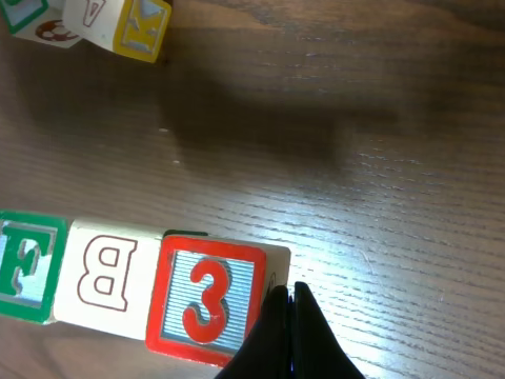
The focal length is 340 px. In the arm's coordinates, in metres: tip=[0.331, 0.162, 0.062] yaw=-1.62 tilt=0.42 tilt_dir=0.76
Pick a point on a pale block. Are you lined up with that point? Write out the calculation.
Pale block: at (108, 270)
Spot straight below the gripper: (329, 240)
Error right in the picture ≈ -0.045 m
Error up in the picture ≈ 0.012 m (as if seen from straight overhead; perspective puts the point's pixel below the landing spot)
Picture right, in the arm's axes = (cos(yaw), sin(yaw)) = (cos(-1.62), sin(-1.62)) = (-0.049, -0.999)
Picture up, in the arm's axes = (-sin(yaw), cos(yaw)) = (0.999, -0.049)
Move = error right * picture right + error up * picture up = -0.045 * (-0.049, -0.999) + 0.012 * (0.999, -0.049) = (0.014, 0.044) m
Goal = tip + move = (0.331, 0.162) + (0.014, 0.044) = (0.345, 0.206) m
Distance to move = sqrt(0.014^2 + 0.044^2) = 0.046 m
Lined up (within 0.02 m)? 0.046 >= 0.02, so no
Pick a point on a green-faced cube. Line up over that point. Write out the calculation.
Green-faced cube: at (26, 236)
Spot straight below the gripper: (329, 240)
Error right in the picture ≈ -0.074 m
Error up in the picture ≈ 0.018 m
Picture right, in the arm's axes = (cos(yaw), sin(yaw)) = (cos(-1.62), sin(-1.62)) = (-0.049, -0.999)
Picture up, in the arm's axes = (-sin(yaw), cos(yaw)) = (0.999, -0.049)
Move = error right * picture right + error up * picture up = -0.074 * (-0.049, -0.999) + 0.018 * (0.999, -0.049) = (0.022, 0.073) m
Goal = tip + move = (0.331, 0.162) + (0.022, 0.073) = (0.353, 0.235) m
Distance to move = sqrt(0.022^2 + 0.073^2) = 0.076 m
Lined up already (within 0.02 m)? 0.076 >= 0.02, so no
